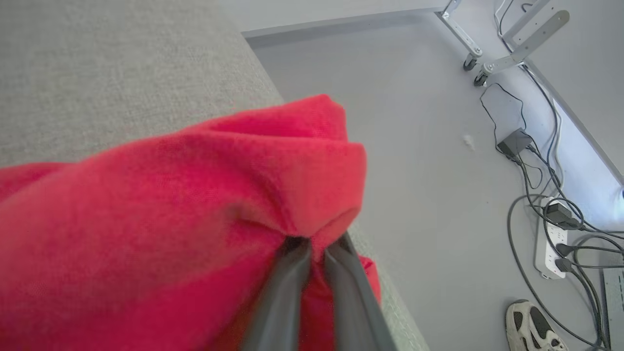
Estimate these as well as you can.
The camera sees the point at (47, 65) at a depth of 16.5 cm.
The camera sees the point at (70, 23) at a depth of 19.1 cm.
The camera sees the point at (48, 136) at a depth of 14.7 cm.
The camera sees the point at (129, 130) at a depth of 16.2 cm.
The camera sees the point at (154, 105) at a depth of 16.8 cm.
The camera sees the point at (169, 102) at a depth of 16.7 cm.
